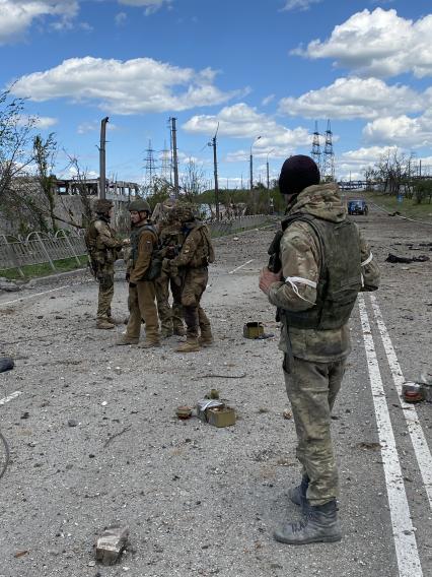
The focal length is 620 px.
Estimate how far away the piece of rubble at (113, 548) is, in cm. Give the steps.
Edge pixels: (111, 527), (111, 564)
Actual size ≈ 19.3 cm
Size in pixels = 564 - 527 = 37 px
Distance from the camera = focal length * actual size / size in pixels = 620 * 19.3 / 37 = 323.4 cm
